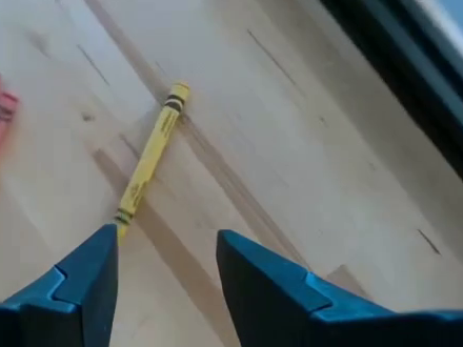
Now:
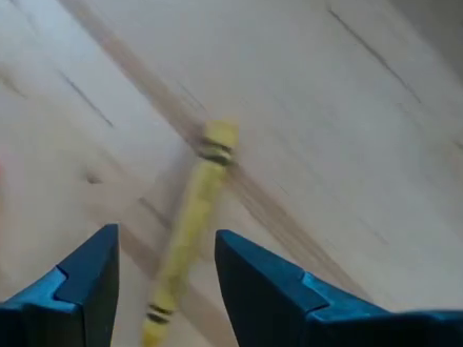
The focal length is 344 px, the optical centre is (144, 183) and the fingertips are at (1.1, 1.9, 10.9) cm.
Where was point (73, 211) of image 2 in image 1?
[70, 139]
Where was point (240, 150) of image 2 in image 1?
[189, 105]
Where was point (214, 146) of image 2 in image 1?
[174, 98]
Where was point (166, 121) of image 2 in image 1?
[144, 84]
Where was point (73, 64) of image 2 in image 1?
[88, 42]
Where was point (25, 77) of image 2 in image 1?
[54, 45]
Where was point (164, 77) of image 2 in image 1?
[146, 56]
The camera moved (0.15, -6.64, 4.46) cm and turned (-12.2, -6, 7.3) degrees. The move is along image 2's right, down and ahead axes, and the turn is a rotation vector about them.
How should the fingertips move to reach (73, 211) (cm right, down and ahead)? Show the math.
In image 1: (70, 139)
Lens distortion: small
Without the rotation = (70, 139) rotated by (12.2, 6, -7.3) degrees = (94, 71)
Shift in y = 71 - 211 = -140 px
Pixels from centre = 71 - 183 = -112 px
Depth = (focal length × move down - pixels from centre × move ahead) / shift = (344 × (-6.64) - (-112) × 4.46) / (-140) = (-2284.16 - (-499.52)) / (-140) = -1784.64 / (-140) = 12.7 cm
Right of the camera = (x - centre x) × depth / focal length = (73 - 144) × 12.7 / 344 = -2.6 cm
Down from the camera = (y - centre y) × depth / focal length = (211 - 183) × 12.7 / 344 = 1.0 cm
Offset = (right, down, depth) - fingertips = (-2.6, 1.0, 12.7) - (1.1, 1.9, 10.9) = (-3.7, -0.9, 1.8) cm
Would the fingertips close on that exact spot? no
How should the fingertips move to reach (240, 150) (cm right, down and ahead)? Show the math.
In image 1: (189, 105)
Lens distortion: small
Without the rotation = (189, 105) rotated by (12.2, 6, -7.3) degrees = (215, 12)
Shift in y = 12 - 150 = -138 px
Pixels from centre = 12 - 183 = -171 px
Depth = (focal length × move down - pixels from centre × move ahead) / shift = (344 × (-6.64) - (-171) × 4.46) / (-138) = (-2284.16 - (-762.66)) / (-138) = -1521.5 / (-138) = 11.0 cm
Right of the camera = (x - centre x) × depth / focal length = (240 - 144) × 11.0 / 344 = 3.1 cm
Down from the camera = (y - centre y) × depth / focal length = (150 - 183) × 11.0 / 344 = -1.1 cm
Offset = (right, down, depth) - fingertips = (3.1, -1.1, 11.0) - (1.1, 1.9, 10.9) = (2.0, -3.0, 0.1) cm
Would the fingertips close on that exact spot? no
